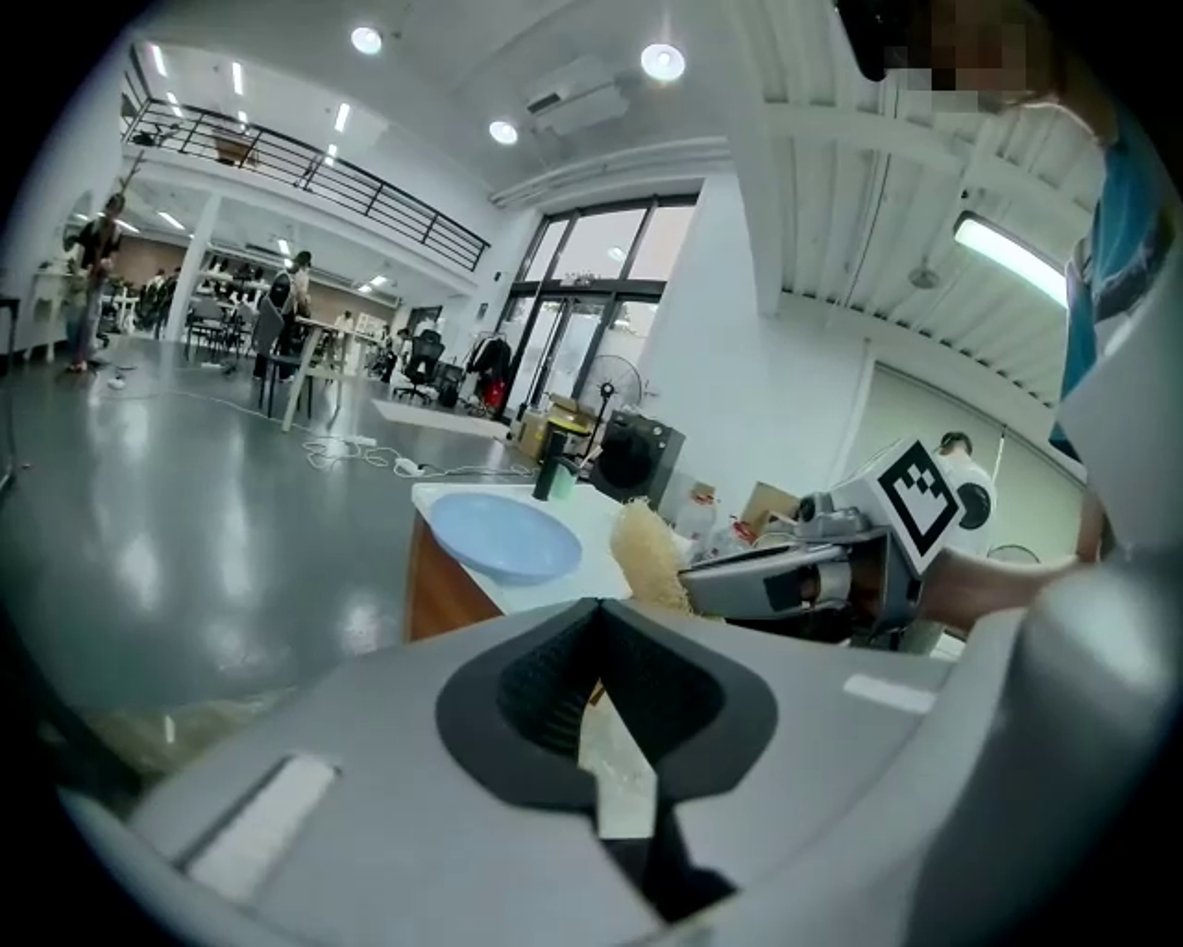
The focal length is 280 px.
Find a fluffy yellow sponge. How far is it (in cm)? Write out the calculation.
Location: (647, 555)
Endpoints: (625, 575), (676, 550)
Size in pixels = sqrt((676 - 625)^2 + (575 - 550)^2) = 57 px
Real size ≈ 3.3 cm
Depth = focal length * real size / size in pixels = 280 * 3.3 / 57 = 16.2 cm
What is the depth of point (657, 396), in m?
3.068
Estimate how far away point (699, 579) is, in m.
0.147
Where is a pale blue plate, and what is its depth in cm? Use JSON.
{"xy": [496, 537], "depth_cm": 44.6}
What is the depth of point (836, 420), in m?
2.108
